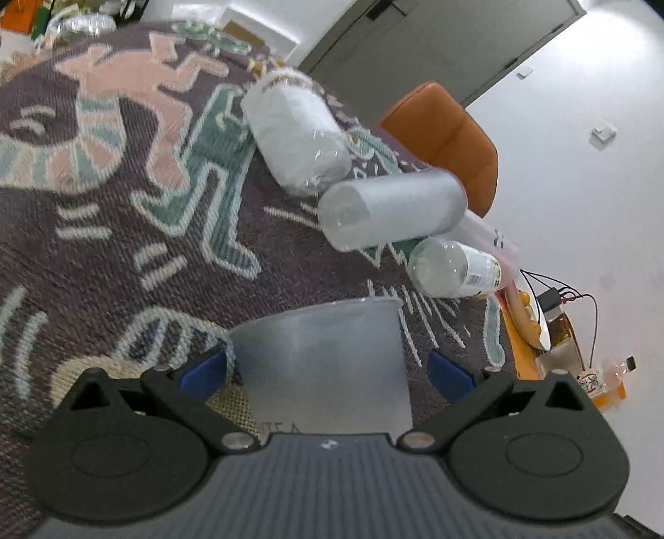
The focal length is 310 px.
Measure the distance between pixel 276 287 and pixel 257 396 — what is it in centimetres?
8.8

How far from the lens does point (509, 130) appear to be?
1.169 metres

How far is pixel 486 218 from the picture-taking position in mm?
1150

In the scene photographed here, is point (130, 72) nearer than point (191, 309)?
No

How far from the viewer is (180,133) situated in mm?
201

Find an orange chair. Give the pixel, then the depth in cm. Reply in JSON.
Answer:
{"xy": [448, 137], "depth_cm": 77.9}

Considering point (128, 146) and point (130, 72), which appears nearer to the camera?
point (128, 146)

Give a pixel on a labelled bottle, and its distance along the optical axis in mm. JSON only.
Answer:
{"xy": [452, 270], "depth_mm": 279}

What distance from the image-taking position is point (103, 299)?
0.121m

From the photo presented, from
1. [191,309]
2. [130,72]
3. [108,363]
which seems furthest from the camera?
[130,72]

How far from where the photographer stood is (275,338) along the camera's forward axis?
112mm

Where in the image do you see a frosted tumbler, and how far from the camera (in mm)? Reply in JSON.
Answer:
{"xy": [395, 207], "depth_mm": 250}

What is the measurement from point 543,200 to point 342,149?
42.67 inches

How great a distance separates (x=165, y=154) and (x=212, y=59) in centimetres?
20.9

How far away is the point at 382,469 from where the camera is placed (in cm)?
5.0

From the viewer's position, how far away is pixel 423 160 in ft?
2.640

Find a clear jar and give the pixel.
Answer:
[295,132]

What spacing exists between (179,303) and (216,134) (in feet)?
0.506

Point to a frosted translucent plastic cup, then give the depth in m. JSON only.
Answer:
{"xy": [323, 364], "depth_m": 0.110}

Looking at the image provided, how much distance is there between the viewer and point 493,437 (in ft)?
0.177

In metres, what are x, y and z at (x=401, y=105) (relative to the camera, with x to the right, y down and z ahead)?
(0.180, -0.421, 0.656)

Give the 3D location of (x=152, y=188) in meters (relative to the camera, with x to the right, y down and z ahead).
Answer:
(-0.111, -0.056, 0.167)
